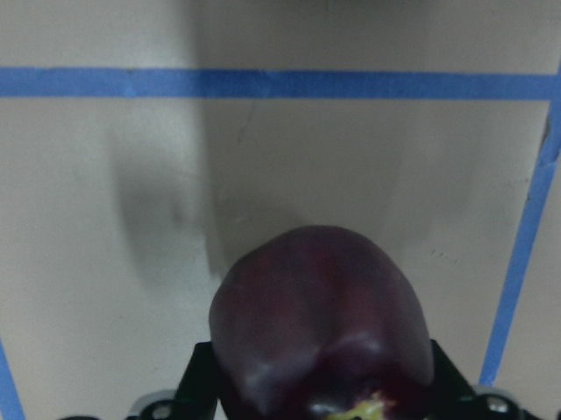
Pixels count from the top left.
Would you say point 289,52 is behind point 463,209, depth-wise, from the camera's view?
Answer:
No.
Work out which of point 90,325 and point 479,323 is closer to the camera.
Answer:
Point 90,325.
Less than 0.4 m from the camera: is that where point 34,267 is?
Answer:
Yes.
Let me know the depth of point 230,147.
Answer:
Around 0.150 m.
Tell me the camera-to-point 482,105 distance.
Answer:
Around 0.157 m.
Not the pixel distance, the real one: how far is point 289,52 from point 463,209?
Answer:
Around 0.098 m.
